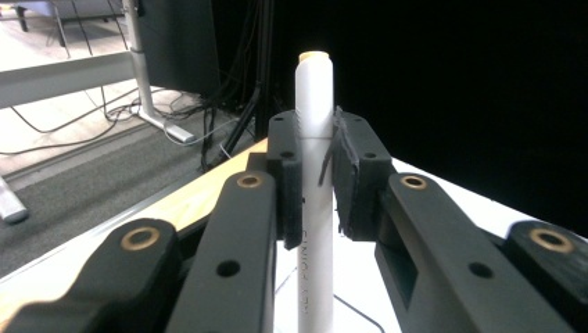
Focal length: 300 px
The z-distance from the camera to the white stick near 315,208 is 10 cm.
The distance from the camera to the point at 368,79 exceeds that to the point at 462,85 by 17 cm.
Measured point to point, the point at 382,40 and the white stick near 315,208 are 102 cm apart.
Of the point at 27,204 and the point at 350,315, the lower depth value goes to the point at 350,315.
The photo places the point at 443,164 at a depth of 103 cm.
